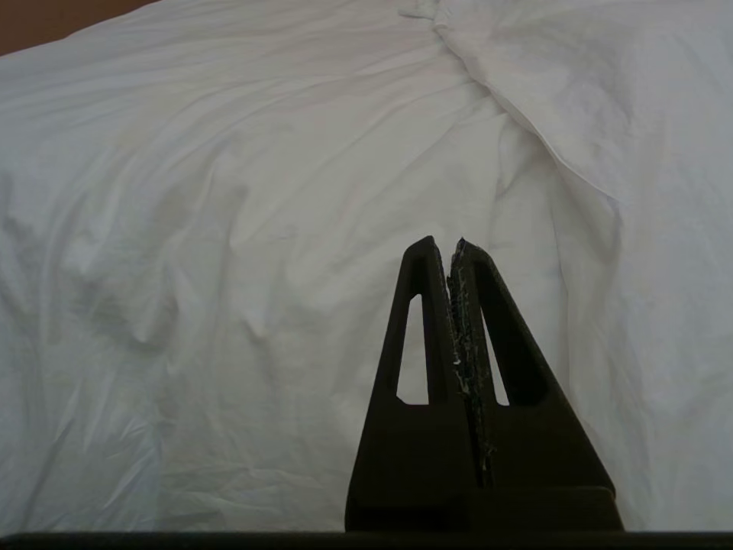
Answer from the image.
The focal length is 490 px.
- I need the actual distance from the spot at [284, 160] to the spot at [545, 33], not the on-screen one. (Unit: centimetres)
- They're about 32.0 cm apart.
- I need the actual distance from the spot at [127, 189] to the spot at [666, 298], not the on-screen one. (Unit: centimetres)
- They're about 38.9 cm apart.
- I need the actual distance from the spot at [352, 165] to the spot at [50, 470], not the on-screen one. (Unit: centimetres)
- They're about 34.3 cm apart.
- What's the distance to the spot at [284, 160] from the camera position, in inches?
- It's about 14.9 in away.
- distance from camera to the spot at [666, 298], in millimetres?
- Close to 264 mm.
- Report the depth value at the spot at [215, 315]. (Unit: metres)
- Estimated at 0.350 m.
